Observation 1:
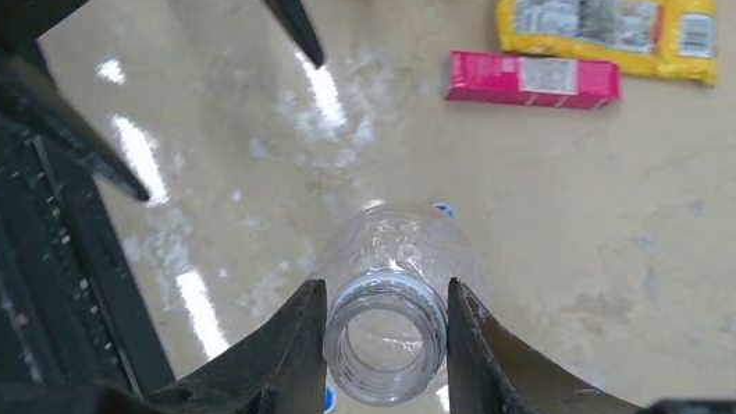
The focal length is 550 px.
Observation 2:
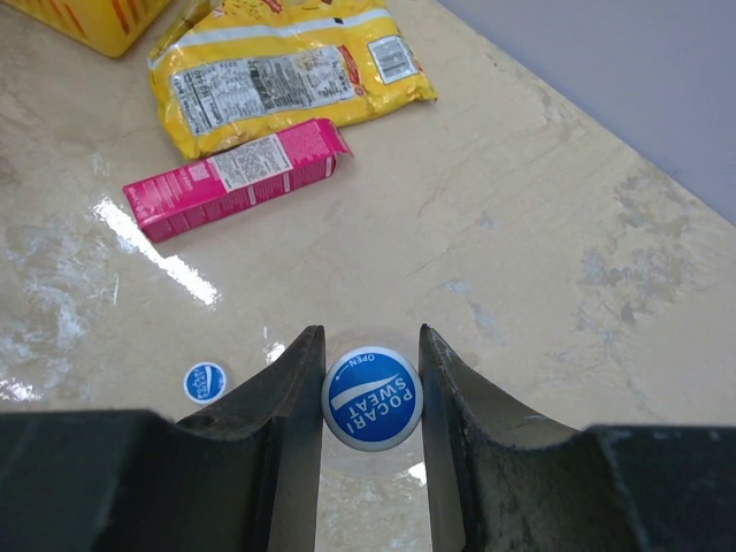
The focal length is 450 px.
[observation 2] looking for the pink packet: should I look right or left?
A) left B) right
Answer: A
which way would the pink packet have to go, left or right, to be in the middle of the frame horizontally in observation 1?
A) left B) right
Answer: A
